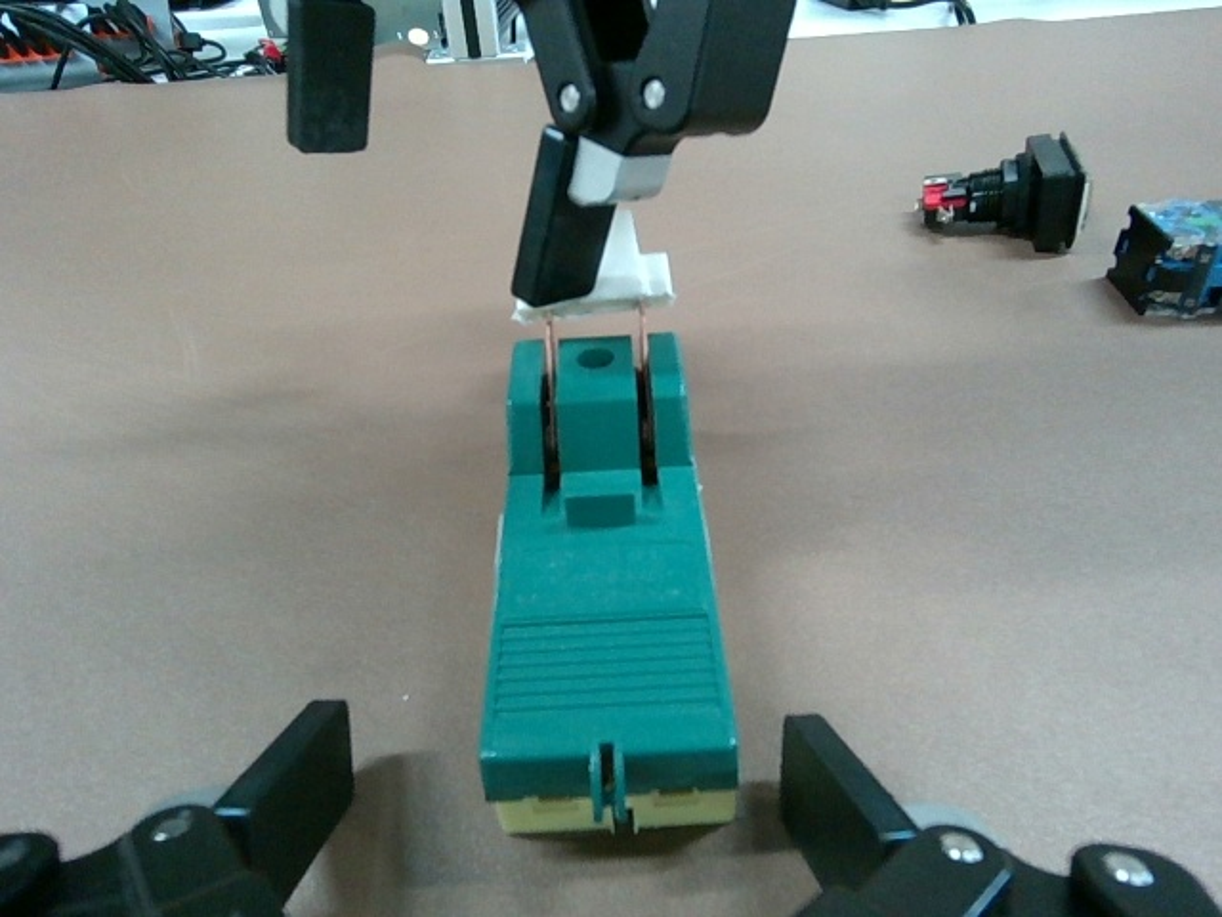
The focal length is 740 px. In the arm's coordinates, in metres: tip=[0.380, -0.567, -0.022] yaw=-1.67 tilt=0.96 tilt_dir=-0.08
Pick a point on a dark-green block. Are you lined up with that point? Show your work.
Dark-green block: pixel (606, 633)
Where the gripper would land, going straight down: (570, 746)
Offset right in the image ≈ 0.010 m
Offset up in the image ≈ -0.002 m
Image right, in the arm's axes = (cos(yaw), sin(yaw)) = (cos(-1.67), sin(-1.67)) = (-0.099, -0.995)
Image up, in the arm's axes = (-sin(yaw), cos(yaw)) = (0.995, -0.099)
Move = offset right * image right + offset up * image up = 0.010 * (-0.099, -0.995) + (-0.002) * (0.995, -0.099) = (-0.003, -0.010) m
Goal = tip + move = (0.380, -0.567) + (-0.003, -0.010) = (0.377, -0.577) m
Length of the move = sqrt((-0.003)^2 + (-0.010)^2) = 0.010 m
Lined up (within 0.02 m)? 0.010 < 0.02, so yes
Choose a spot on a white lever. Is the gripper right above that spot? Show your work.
White lever: pixel (638, 289)
Where the gripper would land, going straight down: (570, 746)
Offset right in the image ≈ 0.020 m
Offset up in the image ≈ 0.092 m
Image right, in the arm's axes = (cos(yaw), sin(yaw)) = (cos(-1.67), sin(-1.67)) = (-0.099, -0.995)
Image up, in the arm's axes = (-sin(yaw), cos(yaw)) = (0.995, -0.099)
Move = offset right * image right + offset up * image up = 0.020 * (-0.099, -0.995) + 0.092 * (0.995, -0.099) = (0.090, -0.029) m
Goal = tip + move = (0.380, -0.567) + (0.090, -0.029) = (0.470, -0.596) m
Length of the move = sqrt(0.090^2 + (-0.029)^2) = 0.095 m
Lined up (within 0.02 m)? 0.095 >= 0.02, so no
